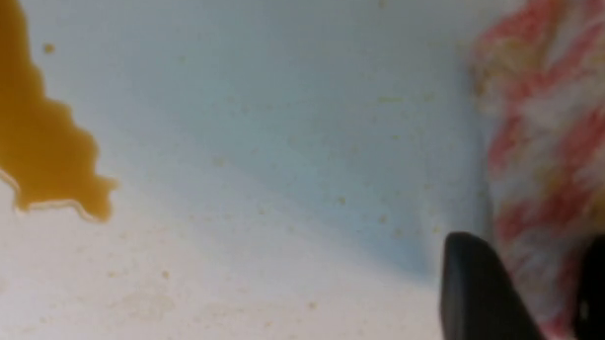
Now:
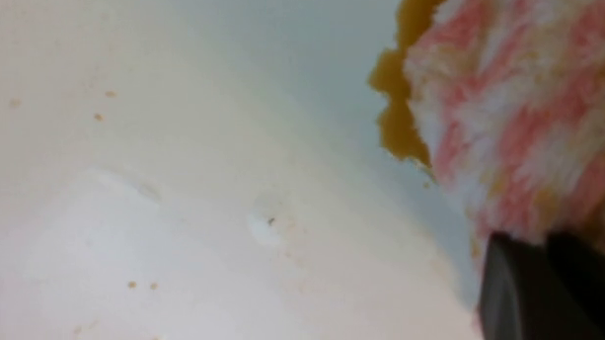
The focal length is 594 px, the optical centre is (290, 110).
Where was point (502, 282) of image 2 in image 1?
on the gripper
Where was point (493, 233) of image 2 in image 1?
on the gripper
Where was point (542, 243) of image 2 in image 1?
on the gripper
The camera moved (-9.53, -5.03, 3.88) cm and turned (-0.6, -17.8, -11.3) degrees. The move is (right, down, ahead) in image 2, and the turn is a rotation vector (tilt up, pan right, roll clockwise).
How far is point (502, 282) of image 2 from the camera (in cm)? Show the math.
Same point in image 1: it moves with the camera, so can't triangulate
Depth ≈ 10.2 cm
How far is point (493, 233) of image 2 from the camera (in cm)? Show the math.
Same point in image 1: it moves with the camera, so can't triangulate
Depth ≈ 11.4 cm
